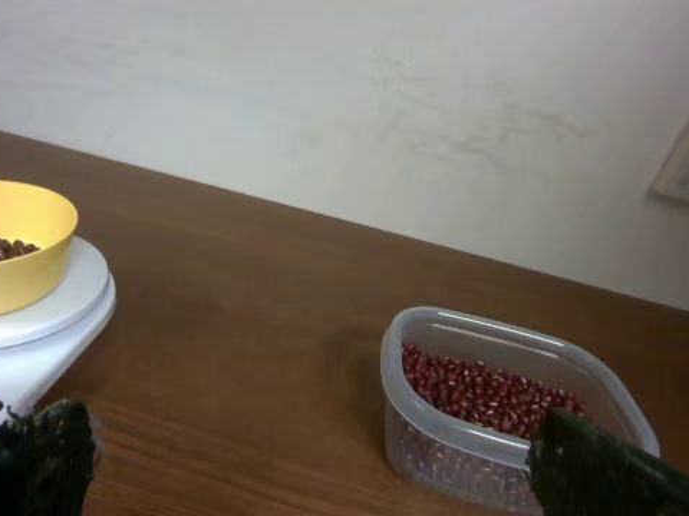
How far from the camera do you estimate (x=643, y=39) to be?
0.514 meters

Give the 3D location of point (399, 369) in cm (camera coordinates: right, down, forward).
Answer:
(3.2, 6.5, 27.7)

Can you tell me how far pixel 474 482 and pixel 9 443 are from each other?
26.6cm

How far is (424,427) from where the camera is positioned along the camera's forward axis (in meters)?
0.251

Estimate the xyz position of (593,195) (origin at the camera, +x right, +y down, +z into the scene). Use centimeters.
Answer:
(30.8, -7.7, 59.2)

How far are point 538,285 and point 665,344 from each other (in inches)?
5.75

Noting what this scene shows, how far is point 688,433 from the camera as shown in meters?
0.414

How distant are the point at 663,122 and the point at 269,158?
0.468m

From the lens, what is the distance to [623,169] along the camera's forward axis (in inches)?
22.66

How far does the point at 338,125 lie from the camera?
0.581 metres

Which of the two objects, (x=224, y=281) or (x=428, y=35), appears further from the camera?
(x=428, y=35)

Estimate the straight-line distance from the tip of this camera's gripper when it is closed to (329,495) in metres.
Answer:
0.210

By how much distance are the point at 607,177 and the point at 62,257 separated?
588 mm

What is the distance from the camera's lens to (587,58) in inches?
20.71

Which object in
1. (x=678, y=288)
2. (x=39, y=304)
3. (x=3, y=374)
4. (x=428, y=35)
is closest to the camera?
(x=3, y=374)

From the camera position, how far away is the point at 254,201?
0.620 meters

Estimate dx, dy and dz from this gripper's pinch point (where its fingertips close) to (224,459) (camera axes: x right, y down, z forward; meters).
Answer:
(-0.067, 0.087, 0.183)

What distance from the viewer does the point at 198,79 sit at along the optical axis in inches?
22.44

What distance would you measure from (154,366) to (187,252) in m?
0.166

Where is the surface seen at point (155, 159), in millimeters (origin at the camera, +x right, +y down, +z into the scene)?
(-258, -134, 621)

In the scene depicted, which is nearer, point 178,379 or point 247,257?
point 178,379

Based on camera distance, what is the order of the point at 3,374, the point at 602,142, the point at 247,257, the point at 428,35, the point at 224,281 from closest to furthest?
1. the point at 3,374
2. the point at 224,281
3. the point at 247,257
4. the point at 428,35
5. the point at 602,142

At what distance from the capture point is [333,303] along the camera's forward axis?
455 mm

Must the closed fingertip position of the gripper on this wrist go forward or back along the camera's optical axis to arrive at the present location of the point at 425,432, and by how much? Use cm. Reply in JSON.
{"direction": "forward", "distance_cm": 15.6}

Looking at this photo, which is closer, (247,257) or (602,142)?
(247,257)

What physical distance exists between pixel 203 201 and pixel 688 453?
54.7 cm

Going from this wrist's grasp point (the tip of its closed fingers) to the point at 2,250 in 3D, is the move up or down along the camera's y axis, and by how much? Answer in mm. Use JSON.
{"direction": "up", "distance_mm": 40}
